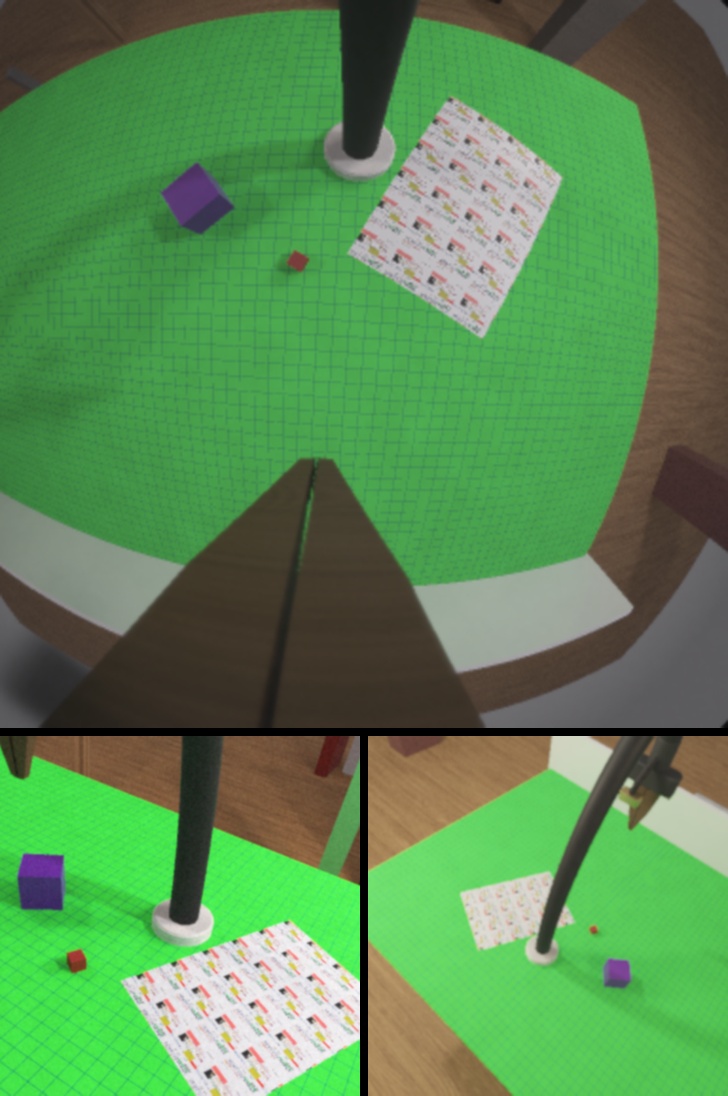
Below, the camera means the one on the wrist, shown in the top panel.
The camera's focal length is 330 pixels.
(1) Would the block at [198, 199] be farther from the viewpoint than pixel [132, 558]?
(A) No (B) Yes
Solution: (A) No
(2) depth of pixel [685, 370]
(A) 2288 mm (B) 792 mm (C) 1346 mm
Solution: (C) 1346 mm
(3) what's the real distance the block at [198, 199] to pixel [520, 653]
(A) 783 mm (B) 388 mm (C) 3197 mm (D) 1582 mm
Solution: (A) 783 mm
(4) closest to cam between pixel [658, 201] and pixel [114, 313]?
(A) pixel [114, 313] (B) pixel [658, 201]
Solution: (A) pixel [114, 313]
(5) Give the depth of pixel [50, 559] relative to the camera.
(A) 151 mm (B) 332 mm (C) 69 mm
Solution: (B) 332 mm
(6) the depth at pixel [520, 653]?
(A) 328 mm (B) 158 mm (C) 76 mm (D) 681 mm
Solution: (A) 328 mm
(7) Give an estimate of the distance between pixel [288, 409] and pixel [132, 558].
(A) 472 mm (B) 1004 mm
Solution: (A) 472 mm
